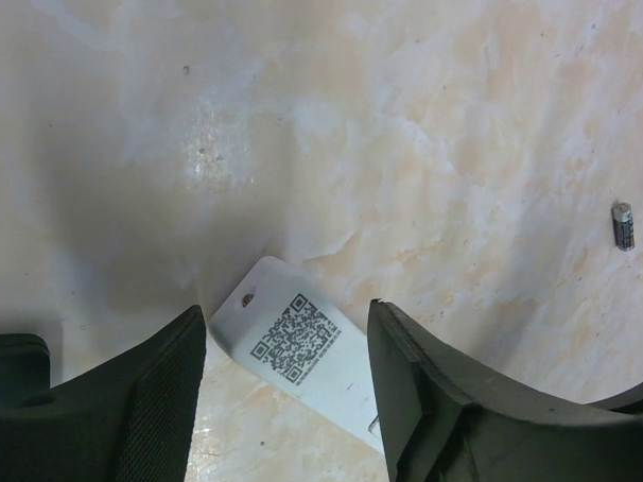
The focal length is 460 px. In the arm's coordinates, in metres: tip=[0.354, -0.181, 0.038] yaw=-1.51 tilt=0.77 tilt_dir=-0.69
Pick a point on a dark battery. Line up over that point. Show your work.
Dark battery: at (621, 211)
Where the gripper would land: (289, 311)
Offset right in the image ≈ 0.269 m
Offset up in the image ≈ -0.004 m
Image right, in the arm's axes = (cos(yaw), sin(yaw)) = (cos(-1.51), sin(-1.51)) = (0.061, -0.998)
Image up, in the arm's axes = (-sin(yaw), cos(yaw)) = (0.998, 0.061)
Move = offset right * image right + offset up * image up = 0.269 * (0.061, -0.998) + (-0.004) * (0.998, 0.061) = (0.012, -0.269) m
Target = tip + move = (0.354, -0.181) + (0.012, -0.269) = (0.366, -0.450) m
Length of the move = sqrt(0.012^2 + (-0.269)^2) = 0.269 m
Lined up already (within 0.02 m)? 0.269 >= 0.02, so no
